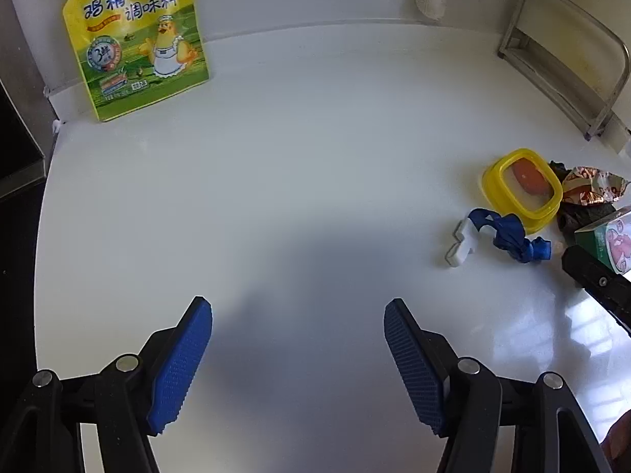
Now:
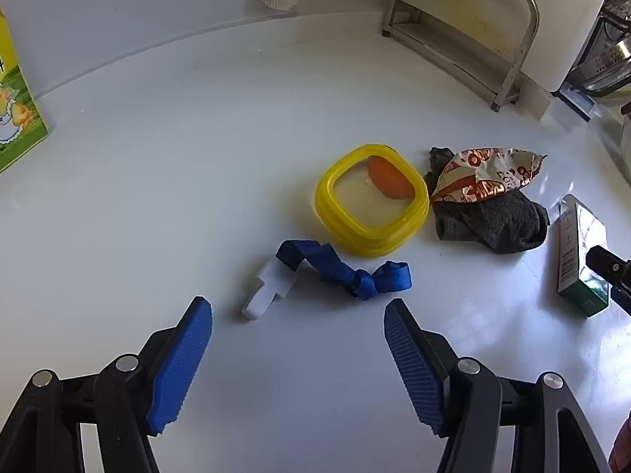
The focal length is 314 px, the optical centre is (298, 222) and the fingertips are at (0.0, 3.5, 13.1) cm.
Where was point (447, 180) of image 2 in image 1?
[569, 186]
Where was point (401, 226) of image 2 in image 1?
[546, 212]
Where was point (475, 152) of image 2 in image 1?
[585, 169]
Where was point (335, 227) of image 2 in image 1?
[501, 206]
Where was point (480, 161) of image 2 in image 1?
[588, 176]
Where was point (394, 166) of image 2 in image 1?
[537, 169]
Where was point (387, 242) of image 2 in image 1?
[538, 222]
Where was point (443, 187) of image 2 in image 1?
[566, 191]
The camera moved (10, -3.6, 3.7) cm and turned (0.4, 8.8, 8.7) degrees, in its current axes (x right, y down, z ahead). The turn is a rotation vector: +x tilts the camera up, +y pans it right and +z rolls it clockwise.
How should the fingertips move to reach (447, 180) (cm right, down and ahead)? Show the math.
In image 1: (569, 186)
Lens distortion: too large to triangulate
Depth by eye: about 20.4 cm
Right of the camera: about 10.6 cm
Down from the camera: about -3.0 cm
Offset = (right, down, depth) - fingertips = (10.6, -3.0, 20.4) - (0.0, 3.5, 13.1) = (10.6, -6.5, 7.3) cm
Between the fingers? no
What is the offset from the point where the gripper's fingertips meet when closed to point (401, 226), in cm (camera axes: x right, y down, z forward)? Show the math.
In image 1: (546, 212)
Lens distortion: too large to triangulate
Depth by eye: about 18.0 cm
Right of the camera: about 6.1 cm
Down from the camera: about 0.2 cm
Offset = (right, down, depth) - fingertips = (6.1, 0.2, 18.0) - (0.0, 3.5, 13.1) = (6.1, -3.3, 4.9) cm
Between the fingers? no
